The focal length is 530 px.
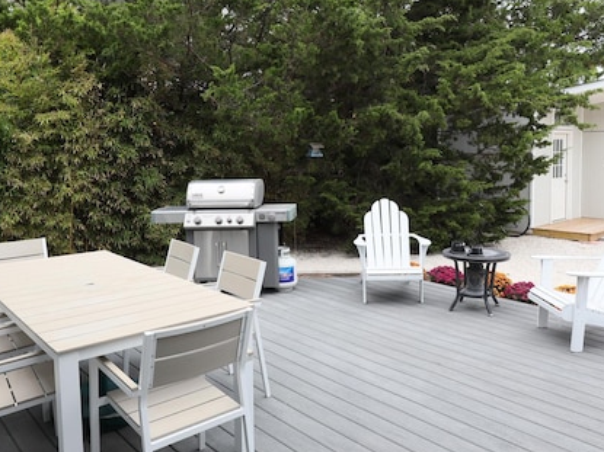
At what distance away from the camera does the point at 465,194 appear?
273 inches

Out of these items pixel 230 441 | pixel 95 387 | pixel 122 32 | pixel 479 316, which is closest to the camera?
pixel 95 387

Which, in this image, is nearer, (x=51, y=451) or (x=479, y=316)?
(x=51, y=451)

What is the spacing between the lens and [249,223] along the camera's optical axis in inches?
191

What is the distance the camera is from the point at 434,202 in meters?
7.22

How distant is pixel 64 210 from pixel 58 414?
3.93 m

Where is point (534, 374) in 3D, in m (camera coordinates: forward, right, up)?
(3.14, 1.36, -0.87)

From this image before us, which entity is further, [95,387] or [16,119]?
[16,119]

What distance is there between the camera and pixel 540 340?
3.73m

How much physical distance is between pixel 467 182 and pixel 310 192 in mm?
2053

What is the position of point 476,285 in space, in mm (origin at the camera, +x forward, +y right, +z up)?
(4517, 1473, -503)

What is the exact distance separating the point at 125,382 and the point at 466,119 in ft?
19.9

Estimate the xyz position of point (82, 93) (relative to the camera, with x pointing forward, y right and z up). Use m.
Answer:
(5.20, -2.19, 1.32)

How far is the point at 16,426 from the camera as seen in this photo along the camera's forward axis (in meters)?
2.50

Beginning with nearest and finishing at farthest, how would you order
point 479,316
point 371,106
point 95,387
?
1. point 95,387
2. point 479,316
3. point 371,106

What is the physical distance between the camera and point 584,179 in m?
10.8

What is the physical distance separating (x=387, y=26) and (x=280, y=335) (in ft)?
13.2

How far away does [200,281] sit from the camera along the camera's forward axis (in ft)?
16.6

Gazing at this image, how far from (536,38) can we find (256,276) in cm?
603

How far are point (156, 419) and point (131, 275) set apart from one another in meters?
1.26

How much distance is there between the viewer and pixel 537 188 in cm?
955

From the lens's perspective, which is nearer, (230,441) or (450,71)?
(230,441)

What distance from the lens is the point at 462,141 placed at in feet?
26.8
